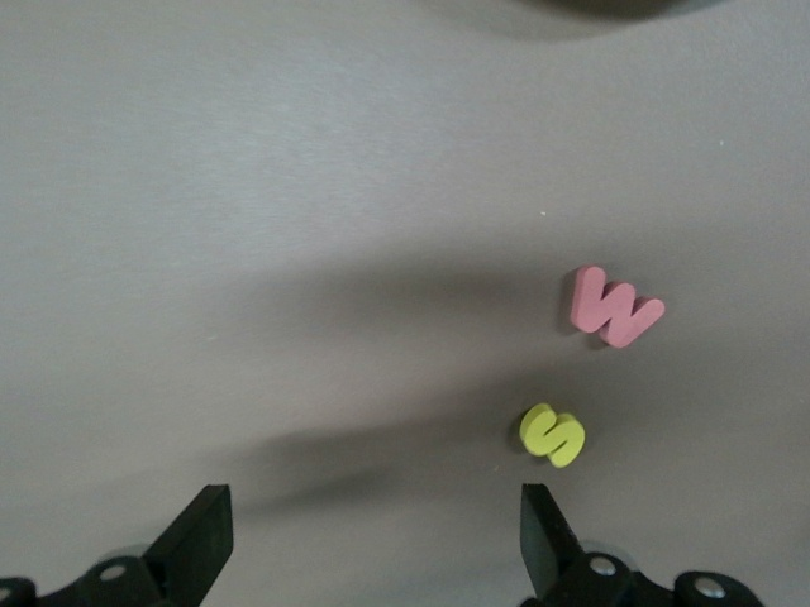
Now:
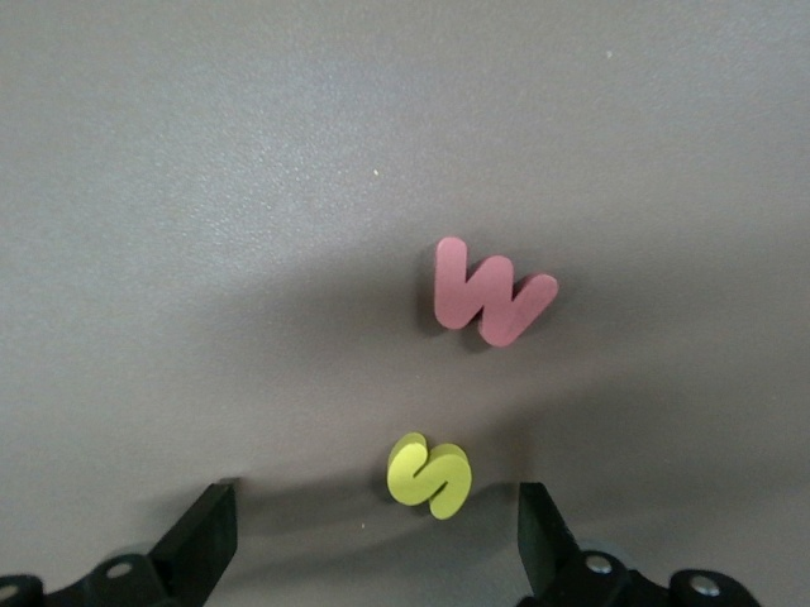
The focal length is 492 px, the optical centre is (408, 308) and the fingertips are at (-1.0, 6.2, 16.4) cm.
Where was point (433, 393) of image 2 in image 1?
[561, 376]
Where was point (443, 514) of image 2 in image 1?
[560, 463]
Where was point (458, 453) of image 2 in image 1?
[576, 421]
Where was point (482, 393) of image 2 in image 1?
[597, 380]
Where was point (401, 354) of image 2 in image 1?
[542, 346]
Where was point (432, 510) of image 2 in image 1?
[552, 460]
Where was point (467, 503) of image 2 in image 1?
[578, 458]
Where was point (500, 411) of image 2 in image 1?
[608, 394]
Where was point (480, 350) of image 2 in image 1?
[599, 348]
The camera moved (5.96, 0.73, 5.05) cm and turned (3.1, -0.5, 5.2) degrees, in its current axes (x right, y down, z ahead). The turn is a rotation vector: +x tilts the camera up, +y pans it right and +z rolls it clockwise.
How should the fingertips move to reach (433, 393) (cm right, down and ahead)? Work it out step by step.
Match in image 1: (561, 376)
Lens distortion: small
Corrected for the turn = (561, 376) rotated by (-3.1, 0.5, -5.2) degrees = (574, 389)
Shift in x = 574 - 433 = 141 px
Pixels from centre = 574 - 408 = 166 px
Depth = (focal length * move right - pixels from centre * move ahead) / shift = (492 * 5.96 - 166 * 5.05) / 141 = (2932.32 - 838.3) / 141 = 2094.02 / 141 = 14.9 cm
Right of the camera = (x - centre x) * depth / focal length = (433 - 408) * 14.9 / 492 = 0.8 cm
Down from the camera = (y - centre y) * depth / focal length = (393 - 308) * 14.9 / 492 = 2.6 cm
Offset = (right, down, depth) - fingertips = (0.8, 2.6, 14.9) - (-1.0, 6.2, 16.4) = (1.8, -3.6, -1.5) cm
Is that point where the fingertips would close? no
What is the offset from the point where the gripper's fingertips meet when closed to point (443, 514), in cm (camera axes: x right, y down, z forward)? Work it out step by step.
Match in image 1: (560, 463)
Lens distortion: small
Corrected for the turn = (560, 463) rotated by (-3.1, 0.5, -5.2) degrees = (582, 478)
Shift in x = 582 - 443 = 139 px
Pixels from centre = 582 - 408 = 174 px
Depth = (focal length * move right - pixels from centre * move ahead) / shift = (492 * 5.96 - 174 * 5.05) / 139 = (2932.32 - 878.7) / 139 = 2053.62 / 139 = 14.8 cm
Right of the camera = (x - centre x) * depth / focal length = (443 - 408) * 14.8 / 492 = 1.1 cm
Down from the camera = (y - centre y) * depth / focal length = (514 - 308) * 14.8 / 492 = 6.2 cm
Offset = (right, down, depth) - fingertips = (1.1, 6.2, 14.8) - (-1.0, 6.2, 16.4) = (2.1, 0.0, -1.6) cm
Is that point where the fingertips would close? maybe
